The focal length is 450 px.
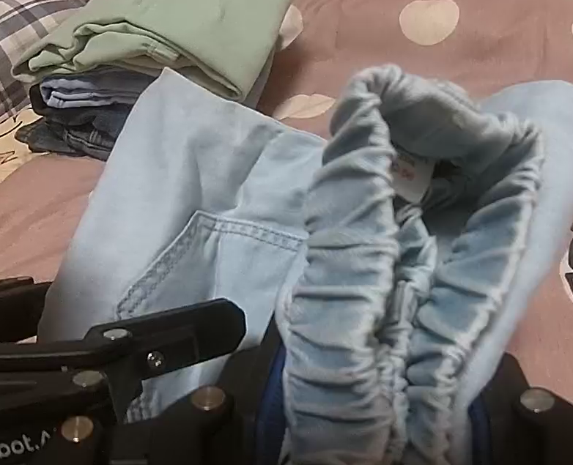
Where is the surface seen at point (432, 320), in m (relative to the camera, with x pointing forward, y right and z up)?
(0.091, 0.031, -0.019)

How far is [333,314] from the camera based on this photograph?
0.087 meters

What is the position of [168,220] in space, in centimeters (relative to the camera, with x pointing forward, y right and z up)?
(17.1, -4.6, 0.4)

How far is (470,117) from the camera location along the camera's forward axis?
0.092 meters

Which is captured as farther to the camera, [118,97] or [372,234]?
[118,97]

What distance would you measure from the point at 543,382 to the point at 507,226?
17.0 centimetres

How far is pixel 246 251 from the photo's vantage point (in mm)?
181

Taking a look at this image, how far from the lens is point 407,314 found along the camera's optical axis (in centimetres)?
9.3

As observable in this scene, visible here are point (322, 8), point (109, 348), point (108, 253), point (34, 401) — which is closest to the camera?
point (34, 401)

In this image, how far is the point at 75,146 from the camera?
1.410 feet

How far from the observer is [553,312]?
0.237 meters

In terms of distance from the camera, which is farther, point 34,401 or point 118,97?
point 118,97

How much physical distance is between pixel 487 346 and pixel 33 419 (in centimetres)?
9.7

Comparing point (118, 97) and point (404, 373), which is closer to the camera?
point (404, 373)

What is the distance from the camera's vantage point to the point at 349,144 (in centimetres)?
8.7

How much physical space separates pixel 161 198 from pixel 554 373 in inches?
8.72

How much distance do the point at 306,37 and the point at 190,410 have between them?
0.492 metres

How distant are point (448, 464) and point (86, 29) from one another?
0.406m

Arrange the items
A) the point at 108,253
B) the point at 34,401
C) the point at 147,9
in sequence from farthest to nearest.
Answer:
the point at 147,9
the point at 108,253
the point at 34,401

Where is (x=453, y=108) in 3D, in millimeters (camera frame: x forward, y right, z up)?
(90, 36, 27)

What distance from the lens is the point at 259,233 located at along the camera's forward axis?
182mm

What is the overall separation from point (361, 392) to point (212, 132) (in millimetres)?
136

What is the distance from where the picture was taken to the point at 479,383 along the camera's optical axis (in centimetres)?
8.5
